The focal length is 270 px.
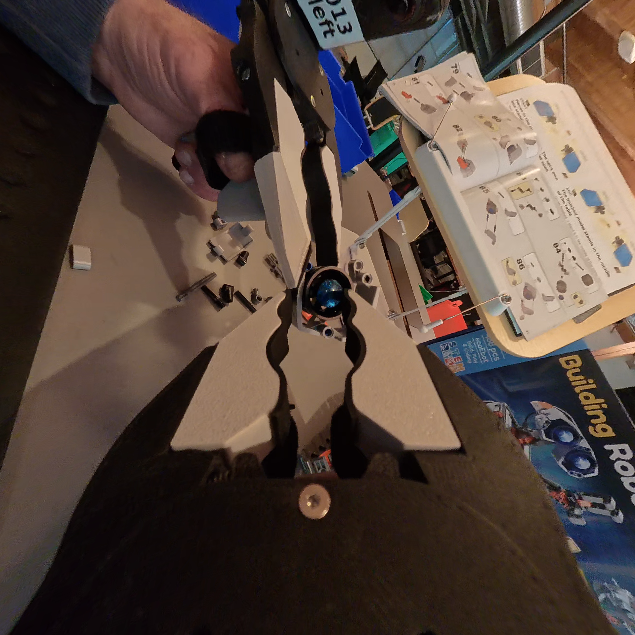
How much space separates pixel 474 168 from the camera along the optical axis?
0.302 m

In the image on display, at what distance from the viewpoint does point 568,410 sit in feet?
0.998

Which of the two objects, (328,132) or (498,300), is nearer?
(328,132)

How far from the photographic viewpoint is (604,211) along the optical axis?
1.094ft

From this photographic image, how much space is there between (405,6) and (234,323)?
0.736 feet

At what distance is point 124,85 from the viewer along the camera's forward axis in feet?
0.557

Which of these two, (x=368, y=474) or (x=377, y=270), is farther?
(x=377, y=270)

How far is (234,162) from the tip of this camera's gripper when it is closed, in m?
0.083

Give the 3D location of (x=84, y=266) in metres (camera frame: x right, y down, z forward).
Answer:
(-0.138, -0.031, 0.159)

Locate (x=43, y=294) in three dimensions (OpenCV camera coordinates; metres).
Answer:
(-0.139, -0.012, 0.135)

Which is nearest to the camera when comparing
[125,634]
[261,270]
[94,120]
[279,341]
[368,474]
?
[125,634]

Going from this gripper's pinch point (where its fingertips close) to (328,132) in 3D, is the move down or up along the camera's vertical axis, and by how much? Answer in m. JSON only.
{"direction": "up", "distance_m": 0.116}

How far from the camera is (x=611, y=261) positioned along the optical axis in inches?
12.65

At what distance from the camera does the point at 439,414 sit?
0.231ft

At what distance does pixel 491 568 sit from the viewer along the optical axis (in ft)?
0.138

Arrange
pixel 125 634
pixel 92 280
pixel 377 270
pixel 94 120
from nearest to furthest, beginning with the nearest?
pixel 125 634 → pixel 92 280 → pixel 94 120 → pixel 377 270

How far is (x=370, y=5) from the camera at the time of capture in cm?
14.3

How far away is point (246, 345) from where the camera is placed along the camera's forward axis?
93 millimetres

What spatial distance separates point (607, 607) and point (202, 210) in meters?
0.526

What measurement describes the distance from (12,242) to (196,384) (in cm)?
13.3

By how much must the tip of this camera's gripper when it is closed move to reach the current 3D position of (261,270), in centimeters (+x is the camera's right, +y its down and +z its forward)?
(-5.9, -3.5, 12.8)

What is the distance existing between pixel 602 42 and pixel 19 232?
6.204 m

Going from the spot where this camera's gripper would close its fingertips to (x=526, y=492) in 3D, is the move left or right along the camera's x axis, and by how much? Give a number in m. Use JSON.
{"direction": "right", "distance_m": 0.042}

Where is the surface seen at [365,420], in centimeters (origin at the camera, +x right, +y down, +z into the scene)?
(1.2, 2.7, 6.9)

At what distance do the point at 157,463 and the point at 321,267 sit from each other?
0.350ft

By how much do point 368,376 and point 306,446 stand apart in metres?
0.186
